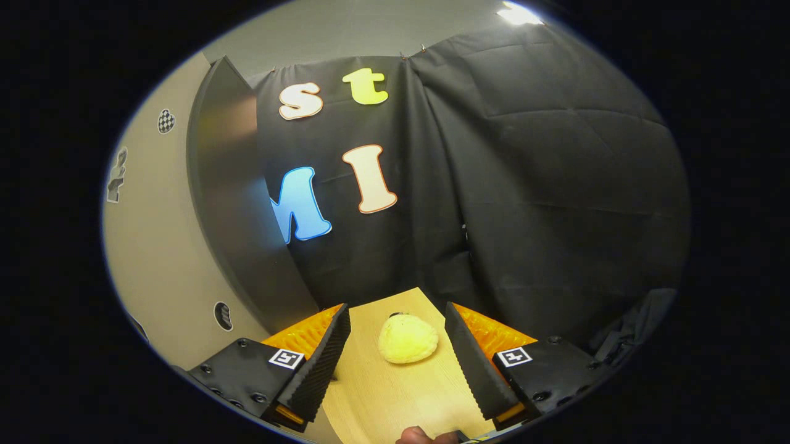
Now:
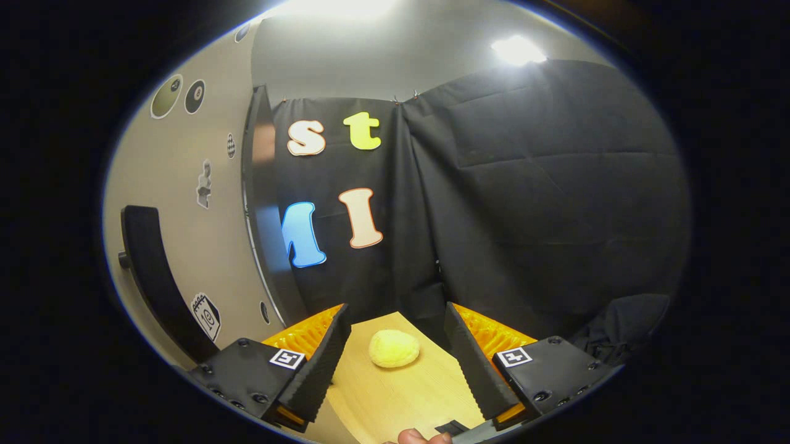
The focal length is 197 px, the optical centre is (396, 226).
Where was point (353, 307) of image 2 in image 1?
[365, 282]
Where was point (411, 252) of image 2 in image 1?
[433, 217]
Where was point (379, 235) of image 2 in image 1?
[393, 197]
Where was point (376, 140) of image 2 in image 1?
[383, 94]
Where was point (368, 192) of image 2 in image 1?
[376, 149]
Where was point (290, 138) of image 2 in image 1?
[281, 103]
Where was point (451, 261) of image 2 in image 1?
[479, 228]
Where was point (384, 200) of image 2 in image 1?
[398, 156]
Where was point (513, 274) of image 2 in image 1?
[552, 248]
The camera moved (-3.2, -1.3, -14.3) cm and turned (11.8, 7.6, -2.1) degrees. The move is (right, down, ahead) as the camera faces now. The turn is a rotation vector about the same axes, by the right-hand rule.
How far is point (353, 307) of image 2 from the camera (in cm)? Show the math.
Same point in image 1: (365, 282)
Lens distortion: too large to triangulate
Depth ~ 85.7 cm
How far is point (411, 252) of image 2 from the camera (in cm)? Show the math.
Same point in image 1: (433, 217)
Lens distortion: small
Corrected for the turn = (433, 217) rotated by (-11.8, -7.6, 2.1) degrees = (406, 259)
Shift in y = 259 - 252 = 7 px, too small to triangulate
Depth ~ 98.8 cm
